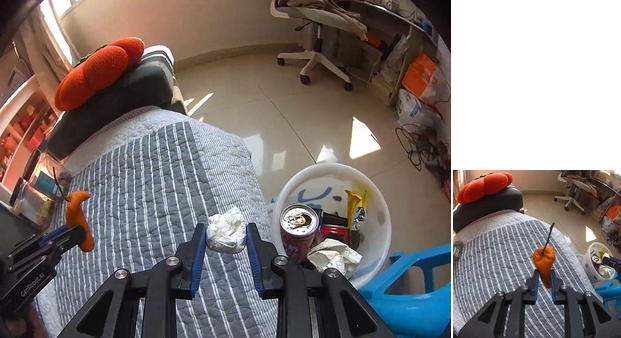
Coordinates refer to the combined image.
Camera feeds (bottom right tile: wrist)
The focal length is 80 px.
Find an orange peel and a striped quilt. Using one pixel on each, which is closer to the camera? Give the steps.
Orange peel: pixel (544, 259), depth ≈ 10.9 cm
Striped quilt: pixel (495, 254), depth ≈ 24.9 cm
Depths: 10.9 < 24.9
Answer: orange peel
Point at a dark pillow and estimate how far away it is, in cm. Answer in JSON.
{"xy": [486, 208], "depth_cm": 30.0}
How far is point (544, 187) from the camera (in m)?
1.18
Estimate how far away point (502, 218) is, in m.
0.34
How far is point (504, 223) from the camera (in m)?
0.32
